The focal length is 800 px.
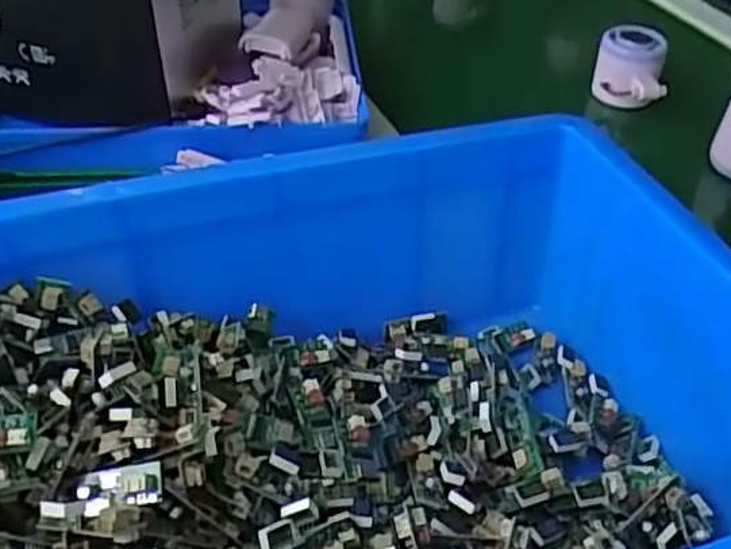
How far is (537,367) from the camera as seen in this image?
43.6 centimetres

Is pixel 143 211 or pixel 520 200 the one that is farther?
pixel 520 200

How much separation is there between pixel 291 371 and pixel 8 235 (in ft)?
0.454

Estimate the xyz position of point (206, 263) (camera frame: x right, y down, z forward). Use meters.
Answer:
(-0.079, -0.006, 0.401)

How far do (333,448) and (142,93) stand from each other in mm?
350

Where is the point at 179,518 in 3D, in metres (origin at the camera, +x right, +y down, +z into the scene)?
(-0.069, 0.090, 0.299)

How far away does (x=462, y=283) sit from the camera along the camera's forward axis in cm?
45.7

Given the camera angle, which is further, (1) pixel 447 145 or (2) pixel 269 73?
(2) pixel 269 73

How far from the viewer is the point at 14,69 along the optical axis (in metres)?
0.588

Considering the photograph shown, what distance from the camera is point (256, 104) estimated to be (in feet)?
1.876

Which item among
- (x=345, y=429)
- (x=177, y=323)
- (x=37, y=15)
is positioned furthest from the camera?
(x=37, y=15)

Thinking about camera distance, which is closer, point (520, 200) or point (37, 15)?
point (520, 200)

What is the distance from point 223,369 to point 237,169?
0.308 feet

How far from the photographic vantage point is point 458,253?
0.442 meters

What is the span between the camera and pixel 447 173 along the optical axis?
0.401 m

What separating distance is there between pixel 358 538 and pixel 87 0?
39.4cm

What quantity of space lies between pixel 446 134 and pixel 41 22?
1.027 feet

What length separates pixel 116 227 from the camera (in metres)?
0.374

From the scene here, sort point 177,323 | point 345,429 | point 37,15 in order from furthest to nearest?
point 37,15, point 177,323, point 345,429

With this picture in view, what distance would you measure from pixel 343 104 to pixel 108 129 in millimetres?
171

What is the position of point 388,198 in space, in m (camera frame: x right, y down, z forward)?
(0.012, -0.038, 0.405)

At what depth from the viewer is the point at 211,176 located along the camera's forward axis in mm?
371

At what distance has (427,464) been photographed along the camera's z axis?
36.1 centimetres
